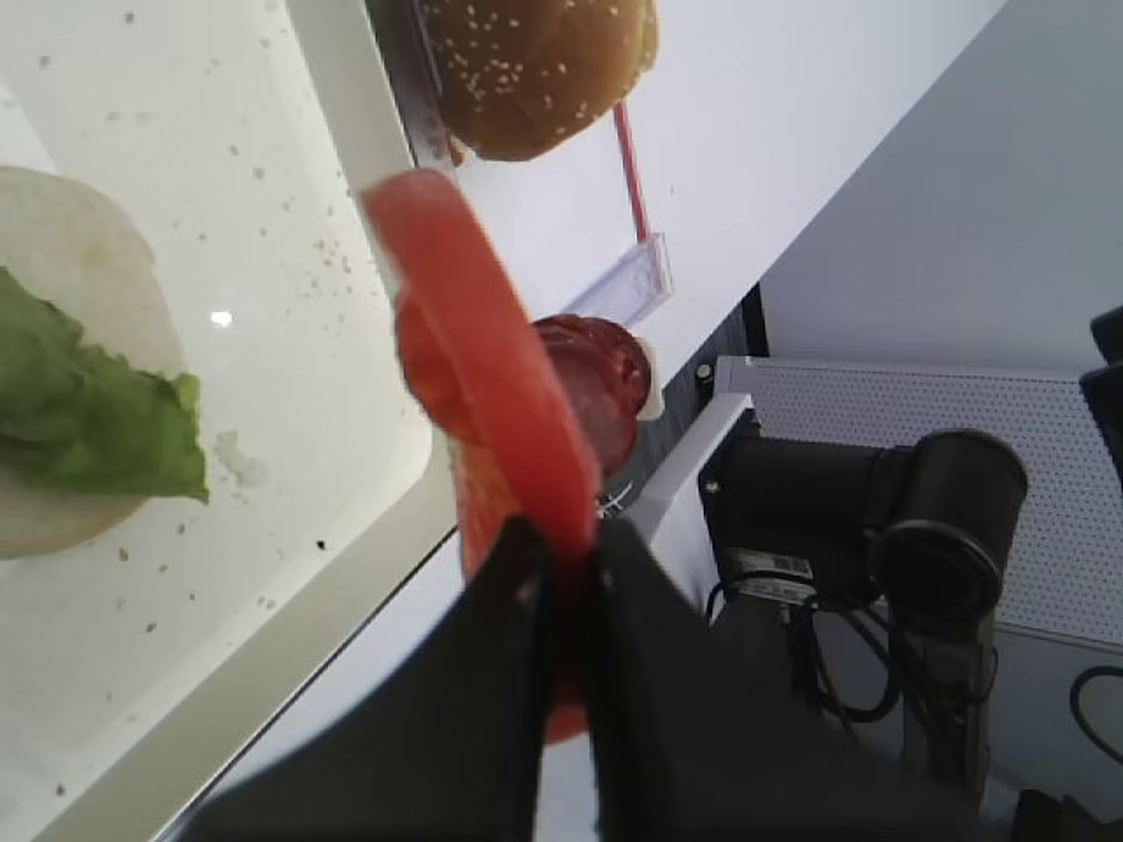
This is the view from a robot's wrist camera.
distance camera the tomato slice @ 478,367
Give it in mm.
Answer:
103 mm
